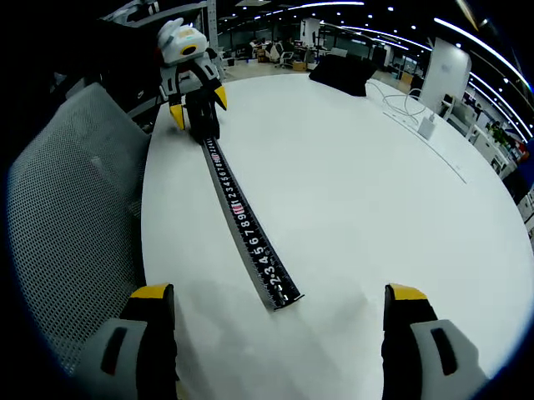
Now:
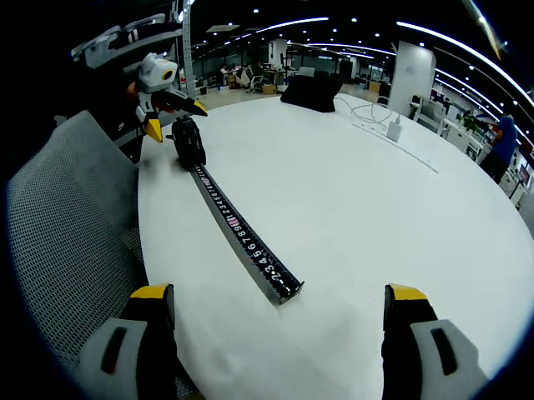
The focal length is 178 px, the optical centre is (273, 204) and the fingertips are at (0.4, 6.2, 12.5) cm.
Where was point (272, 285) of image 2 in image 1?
[269, 290]
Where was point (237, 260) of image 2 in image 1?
[237, 254]
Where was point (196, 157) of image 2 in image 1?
[209, 130]
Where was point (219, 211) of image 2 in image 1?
[225, 194]
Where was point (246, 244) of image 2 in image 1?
[248, 237]
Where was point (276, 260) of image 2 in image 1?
[278, 262]
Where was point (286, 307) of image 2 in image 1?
[281, 314]
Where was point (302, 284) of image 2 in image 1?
[302, 297]
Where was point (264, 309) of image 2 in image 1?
[261, 314]
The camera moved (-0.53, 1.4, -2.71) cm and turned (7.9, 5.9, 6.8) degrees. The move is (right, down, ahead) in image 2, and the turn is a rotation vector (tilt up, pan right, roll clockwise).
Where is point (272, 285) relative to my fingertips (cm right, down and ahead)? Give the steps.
Match in image 1: (269, 290)
Lens distortion: small
With the camera's turn undone = (269, 290) rotated by (-7.9, -5.9, -6.8) degrees = (262, 324)
Disparity in y = 324 − 285 = 39 px
Pixels from centre = 324 − 204 = 120 px
Depth = (focal length × move down − pixels from centre × move ahead) ÷ disparity = (178 × 1.4 − 120 × (-2.71)) ÷ 39 = (249.2 − (-325.2)) ÷ 39 = 574.4 ÷ 39 = 14.7 cm
Right of the camera ≈ -0.1 cm
Down from the camera ≈ 7.2 cm
From the fingertips = (right, down, depth) − fingertips = (-0.1, 7.2, 14.7) − (0.4, 6.2, 12.5) = (-0.5, 1.0, 2.2) cm
Between the fingers? no
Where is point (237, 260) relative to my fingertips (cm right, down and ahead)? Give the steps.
Match in image 1: (237, 254)
Lens distortion: small
With the camera's turn undone = (237, 254) rotated by (-7.9, -5.9, -6.8) degrees = (223, 289)
Disparity in y = 289 − 260 = 29 px
Pixels from centre = 289 − 204 = 85 px
Depth = (focal length × move down − pixels from centre × move ahead) ÷ disparity = (178 × 1.4 − 85 × (-2.71)) ÷ 29 = (249.2 − (-230.35)) ÷ 29 = 479.55 ÷ 29 = 16.5 cm
Right of the camera ≈ -3.6 cm
Down from the camera ≈ 5.4 cm
From the fingertips = (right, down, depth) − fingertips = (-3.6, 5.4, 16.5) − (0.4, 6.2, 12.5) = (-4.0, -0.8, 4.0) cm
Between the fingers? no
